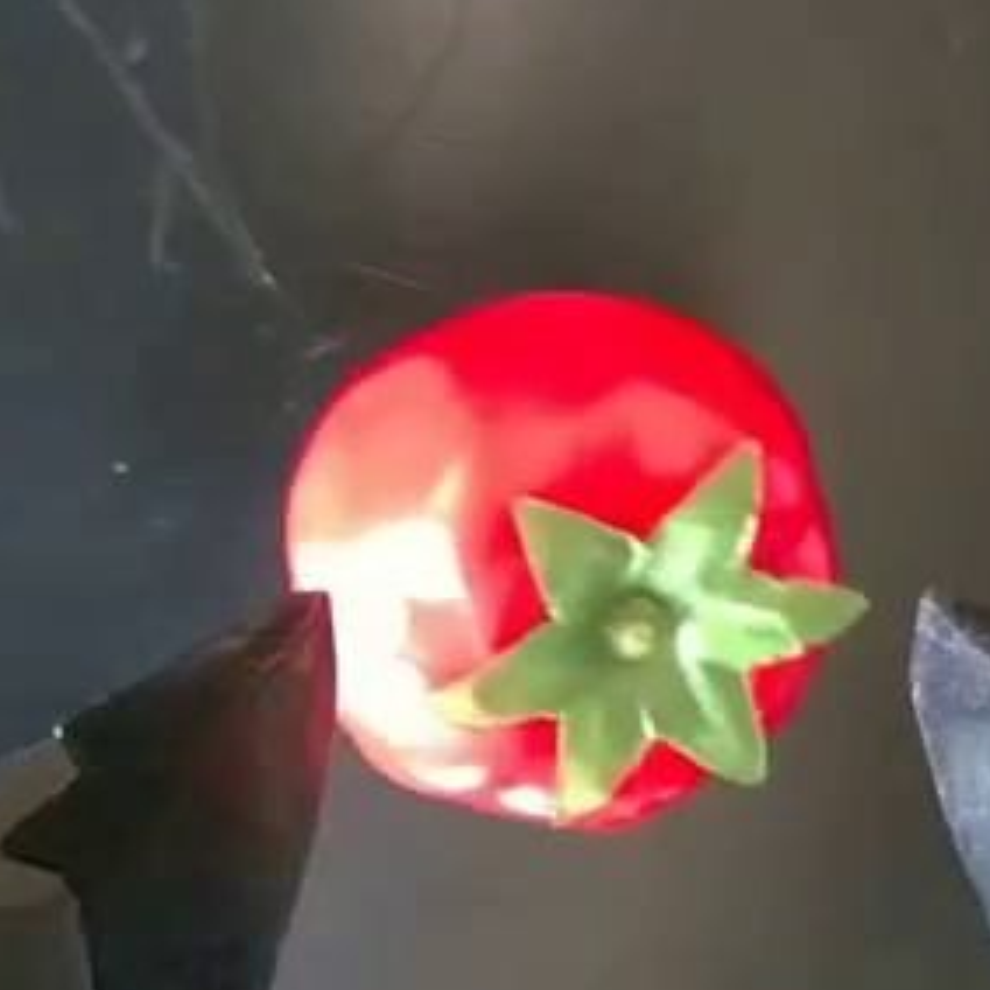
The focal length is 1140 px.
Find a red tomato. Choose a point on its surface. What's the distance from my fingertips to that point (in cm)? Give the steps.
Where the fingertips would meet: at (640, 651), depth: about 11.0 cm
Red tomato: at (554, 498), depth: about 11.5 cm
Forward = object depth - fingertip depth = 11.5 - 11.0 = 0.5 cm
Right of the fingertips: about -0.8 cm
Down from the fingertips: about -1.5 cm
Straight-line distance = sqrt(forward^2 + right^2 + down^2) = sqrt(0.5^2 + (-0.8)^2 + (-1.5)^2) = 1.8 cm
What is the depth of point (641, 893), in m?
0.199
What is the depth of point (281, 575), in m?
0.179
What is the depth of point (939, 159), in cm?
18.0
